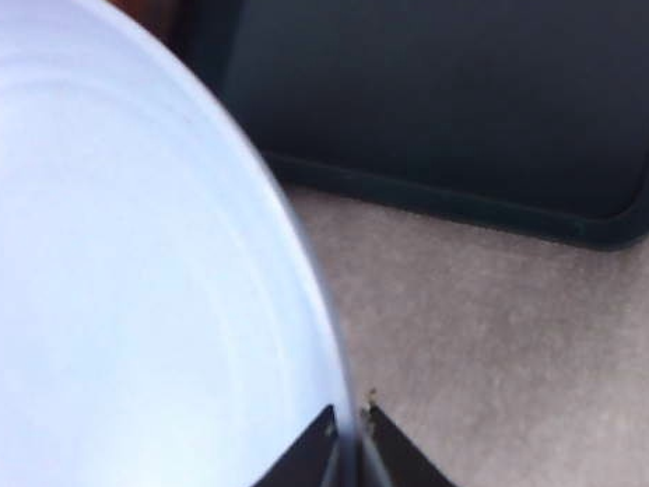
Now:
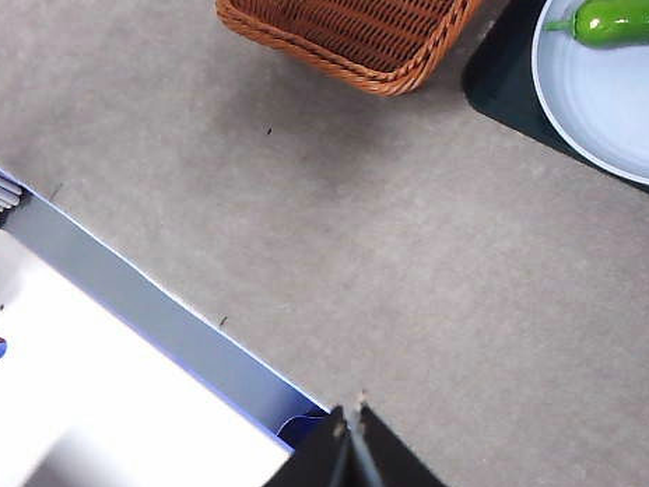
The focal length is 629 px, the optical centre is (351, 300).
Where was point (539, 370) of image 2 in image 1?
hidden
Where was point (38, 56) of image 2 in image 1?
out of view
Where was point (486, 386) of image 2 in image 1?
out of view
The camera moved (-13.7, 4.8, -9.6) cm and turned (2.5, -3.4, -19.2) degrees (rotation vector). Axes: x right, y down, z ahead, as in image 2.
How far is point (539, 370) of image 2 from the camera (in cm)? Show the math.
Match in image 1: hidden, so can't triangulate
Depth ≈ 39.2 cm
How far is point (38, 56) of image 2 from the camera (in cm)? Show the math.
Match in image 1: out of view, so can't triangulate
Depth ≈ 63.4 cm
